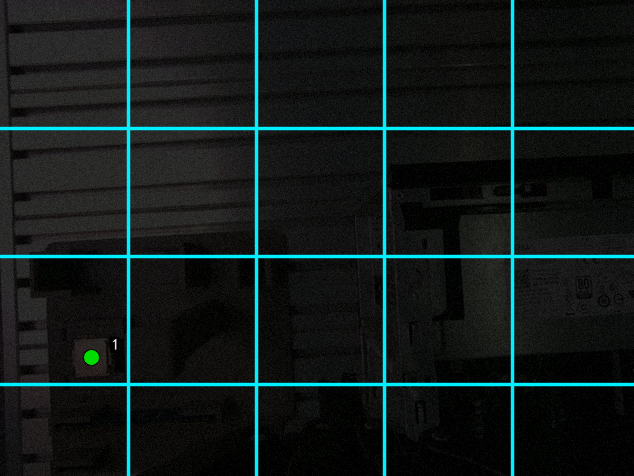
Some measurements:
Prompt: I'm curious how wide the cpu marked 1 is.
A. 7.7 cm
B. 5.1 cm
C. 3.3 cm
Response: C. 3.3 cm

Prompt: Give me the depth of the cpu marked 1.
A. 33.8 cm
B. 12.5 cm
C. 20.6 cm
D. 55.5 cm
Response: A. 33.8 cm

